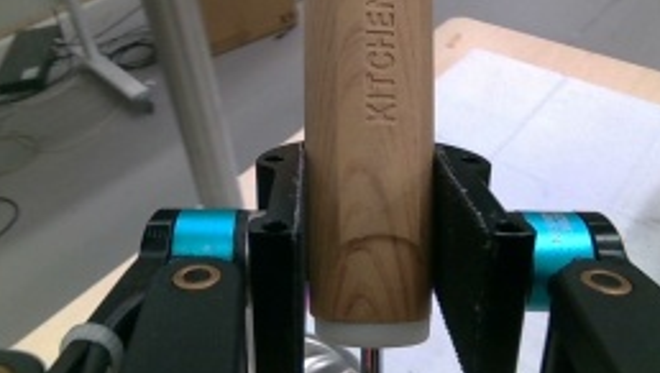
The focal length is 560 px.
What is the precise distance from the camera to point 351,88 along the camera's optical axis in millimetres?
93

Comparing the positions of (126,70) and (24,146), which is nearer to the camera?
(24,146)

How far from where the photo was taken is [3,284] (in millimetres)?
1377

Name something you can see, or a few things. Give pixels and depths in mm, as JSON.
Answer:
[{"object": "handle", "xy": [369, 88], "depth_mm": 93}]

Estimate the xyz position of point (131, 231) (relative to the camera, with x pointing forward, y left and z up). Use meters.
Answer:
(1.478, 0.531, -0.119)

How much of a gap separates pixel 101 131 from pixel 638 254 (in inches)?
65.96

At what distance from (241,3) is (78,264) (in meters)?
1.11

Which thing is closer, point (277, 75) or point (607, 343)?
point (607, 343)

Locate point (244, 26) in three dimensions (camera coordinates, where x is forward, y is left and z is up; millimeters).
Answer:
(2075, 325, 607)

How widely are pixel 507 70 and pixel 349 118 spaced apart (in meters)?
0.69

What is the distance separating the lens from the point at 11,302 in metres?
1.34

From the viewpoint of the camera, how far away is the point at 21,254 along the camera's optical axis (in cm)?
144.5

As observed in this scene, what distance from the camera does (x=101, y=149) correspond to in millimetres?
1736

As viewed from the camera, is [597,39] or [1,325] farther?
[597,39]

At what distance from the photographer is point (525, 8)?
7.162 ft

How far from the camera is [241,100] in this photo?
186.2 centimetres

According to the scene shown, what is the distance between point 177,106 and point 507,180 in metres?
0.44

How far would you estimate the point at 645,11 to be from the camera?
82.62 inches
